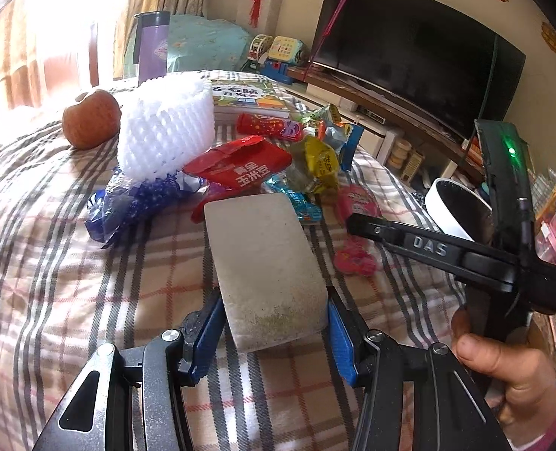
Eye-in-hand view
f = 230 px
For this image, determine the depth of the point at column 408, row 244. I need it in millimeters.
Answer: 118 mm
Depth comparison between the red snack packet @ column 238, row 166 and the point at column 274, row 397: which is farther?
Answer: the red snack packet @ column 238, row 166
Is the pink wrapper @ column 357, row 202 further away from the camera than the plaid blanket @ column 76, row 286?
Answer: yes
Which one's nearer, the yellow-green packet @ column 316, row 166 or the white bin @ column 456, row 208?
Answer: the yellow-green packet
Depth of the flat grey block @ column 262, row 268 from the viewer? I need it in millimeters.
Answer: 103 mm
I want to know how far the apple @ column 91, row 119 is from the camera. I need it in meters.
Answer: 0.203 m
